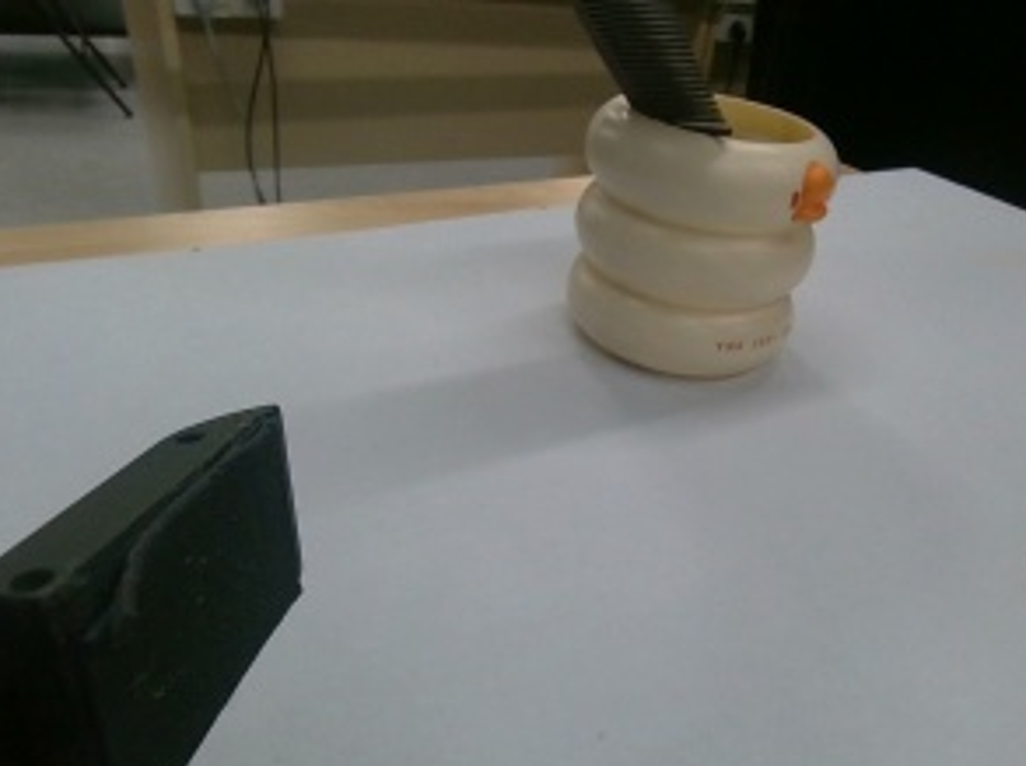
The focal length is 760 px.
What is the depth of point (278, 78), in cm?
138.2
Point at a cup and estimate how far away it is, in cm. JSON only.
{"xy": [698, 204], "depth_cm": 27.8}
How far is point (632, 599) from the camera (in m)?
0.221
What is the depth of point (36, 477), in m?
0.232
